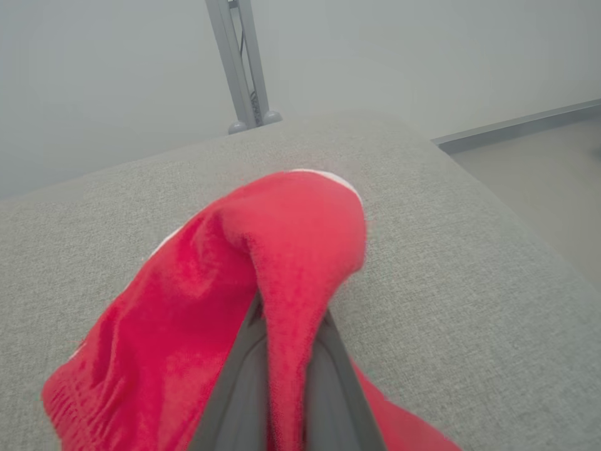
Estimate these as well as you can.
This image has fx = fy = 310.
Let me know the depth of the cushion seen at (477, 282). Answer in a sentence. The distance from the camera to the cushion seen at (477, 282) comes out to 18.5 cm.
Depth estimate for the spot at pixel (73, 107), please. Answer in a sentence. The spot at pixel (73, 107) has a depth from the camera of 49.9 cm.
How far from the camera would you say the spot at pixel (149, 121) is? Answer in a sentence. From the viewpoint of this photo, the spot at pixel (149, 121) is 55.8 cm away.
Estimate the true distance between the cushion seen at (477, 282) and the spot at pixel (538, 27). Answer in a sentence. Taking depth into account, the cushion seen at (477, 282) and the spot at pixel (538, 27) are 78.1 cm apart.
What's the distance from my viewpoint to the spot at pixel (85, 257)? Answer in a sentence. The image puts the spot at pixel (85, 257) at a depth of 21.7 cm.
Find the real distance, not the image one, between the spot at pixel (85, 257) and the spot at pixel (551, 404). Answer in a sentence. Going straight from the spot at pixel (85, 257) to the spot at pixel (551, 404) covers 28.5 cm.
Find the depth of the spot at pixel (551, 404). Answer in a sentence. The distance from the camera to the spot at pixel (551, 404) is 14.0 cm.
